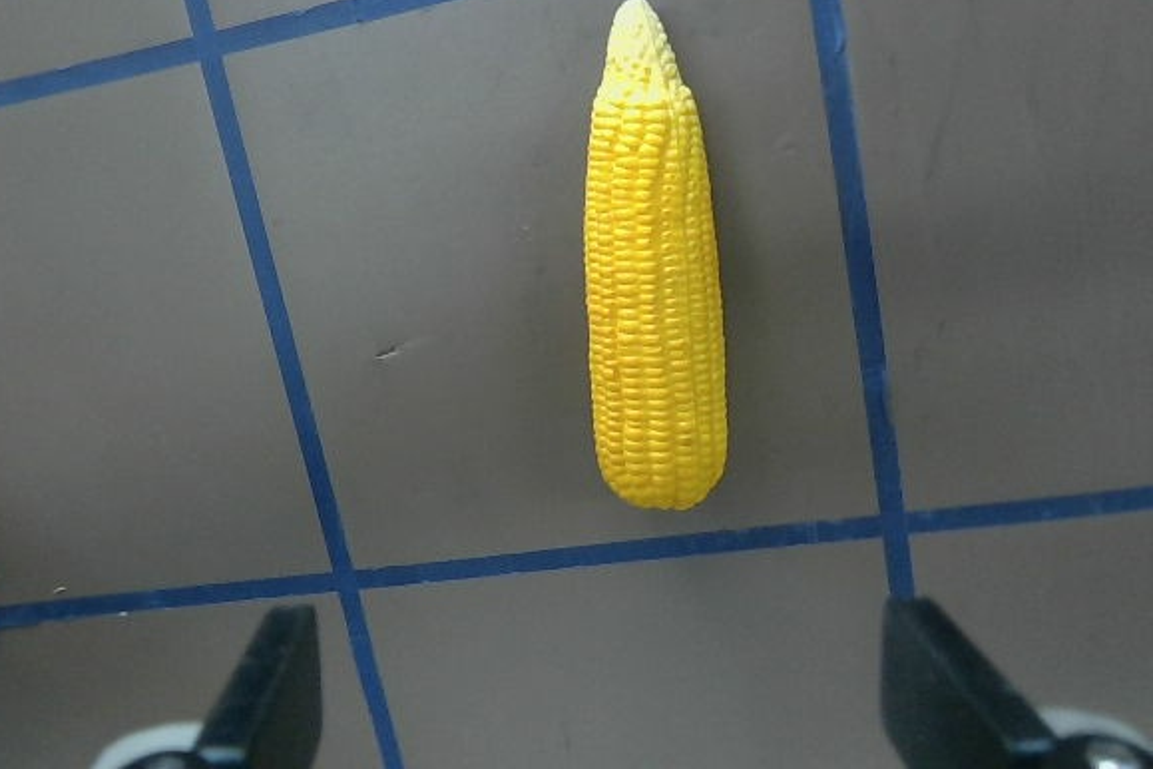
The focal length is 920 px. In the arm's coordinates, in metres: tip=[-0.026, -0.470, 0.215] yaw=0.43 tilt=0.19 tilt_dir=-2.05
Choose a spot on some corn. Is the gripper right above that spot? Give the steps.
Corn: at (656, 309)
Going straight down, the gripper lands at: (630, 349)
Gap right in the picture: about 0.009 m
Gap up in the picture: about 0.015 m
Picture right, in the arm's axes = (cos(yaw), sin(yaw)) = (cos(0.43), sin(0.43)) = (0.909, 0.417)
Picture up, in the arm's axes = (-sin(yaw), cos(yaw)) = (-0.417, 0.909)
Move = gap right * picture right + gap up * picture up = 0.009 * (0.909, 0.417) + 0.015 * (-0.417, 0.909) = (0.002, 0.017) m
Target = tip + move = (-0.026, -0.470) + (0.002, 0.017) = (-0.024, -0.453) m
Distance to move = sqrt(0.002^2 + 0.017^2) = 0.017 m
Lined up (within 0.02 m)? 0.017 < 0.02, so yes
